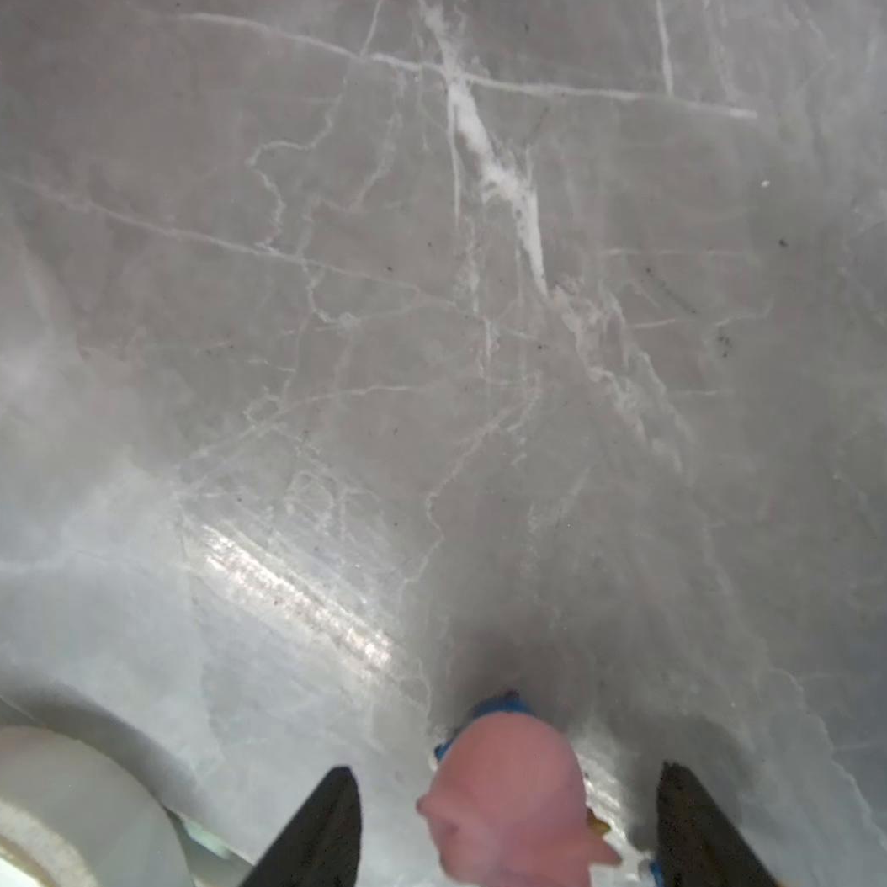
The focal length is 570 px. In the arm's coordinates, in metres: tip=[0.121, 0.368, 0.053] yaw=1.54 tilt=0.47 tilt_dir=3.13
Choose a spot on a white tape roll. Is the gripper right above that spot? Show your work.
White tape roll: at (24, 788)
Where the gripper would land: (514, 705)
Gap right in the picture ≈ -0.101 m
Gap up in the picture ≈ -0.010 m
Picture right, in the arm's axes = (cos(yaw), sin(yaw)) = (cos(1.54), sin(1.54)) = (0.031, 1.000)
Picture up, in the arm's axes = (-sin(yaw), cos(yaw)) = (-1.000, 0.031)
Move = gap right * picture right + gap up * picture up = -0.101 * (0.031, 1.000) + (-0.010) * (-1.000, 0.031) = (0.007, -0.101) m
Goal = tip + move = (0.121, 0.368) + (0.007, -0.101) = (0.128, 0.267) m
Length of the move = sqrt(0.007^2 + (-0.101)^2) = 0.101 m
Lined up (within 0.02 m)? 0.101 >= 0.02, so no
